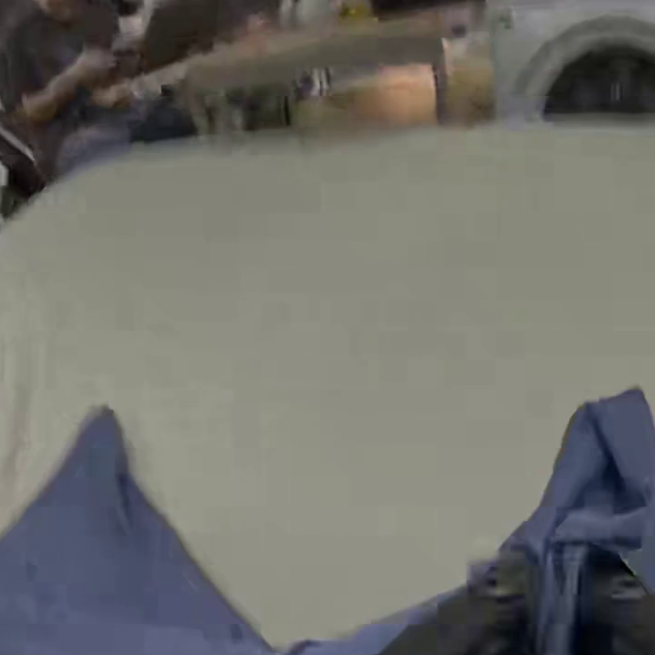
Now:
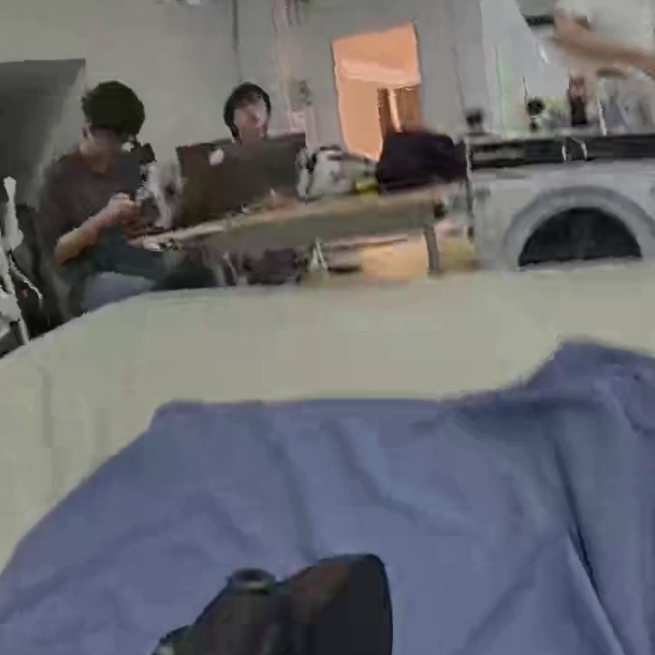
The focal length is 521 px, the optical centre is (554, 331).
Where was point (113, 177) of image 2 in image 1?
[82, 24]
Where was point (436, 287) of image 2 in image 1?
[438, 154]
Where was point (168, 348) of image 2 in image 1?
[113, 242]
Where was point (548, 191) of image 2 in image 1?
[585, 21]
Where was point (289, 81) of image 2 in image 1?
out of view
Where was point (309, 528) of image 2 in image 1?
[220, 614]
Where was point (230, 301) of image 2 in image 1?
[198, 173]
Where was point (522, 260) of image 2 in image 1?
[547, 106]
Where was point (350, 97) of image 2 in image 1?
out of view
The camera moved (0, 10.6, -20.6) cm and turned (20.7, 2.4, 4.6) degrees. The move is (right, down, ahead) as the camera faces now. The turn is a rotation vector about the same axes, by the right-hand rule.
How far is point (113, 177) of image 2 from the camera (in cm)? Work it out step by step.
Match in image 1: (82, 24)
Lens distortion: too large to triangulate
Depth by eye ≈ 139.9 cm
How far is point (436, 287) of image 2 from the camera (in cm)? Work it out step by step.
Match in image 1: (438, 154)
Lens distortion: too large to triangulate
Depth by eye ≈ 105.4 cm
